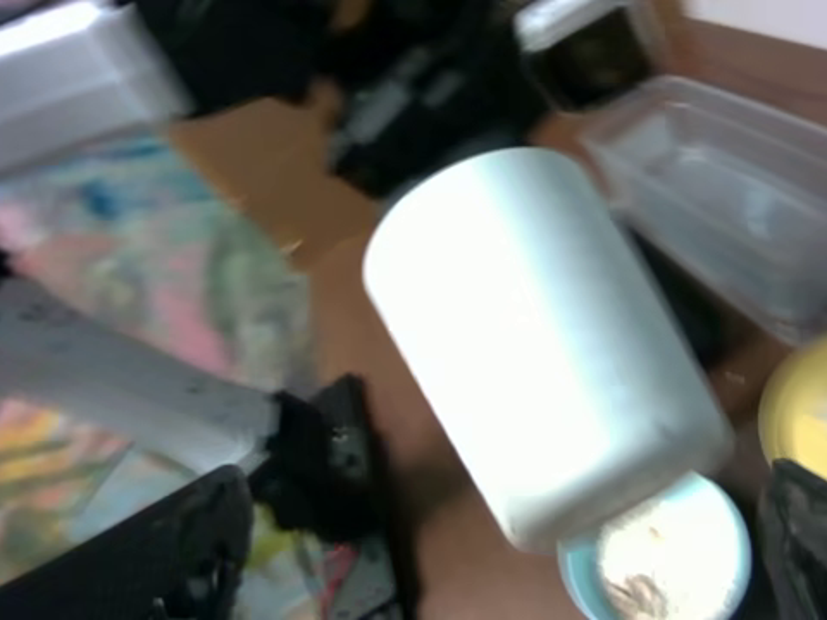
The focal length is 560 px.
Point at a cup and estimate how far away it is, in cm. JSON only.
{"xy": [534, 345], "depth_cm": 12.9}
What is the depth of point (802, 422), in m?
0.417
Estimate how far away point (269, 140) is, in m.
0.842
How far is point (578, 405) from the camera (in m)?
0.129
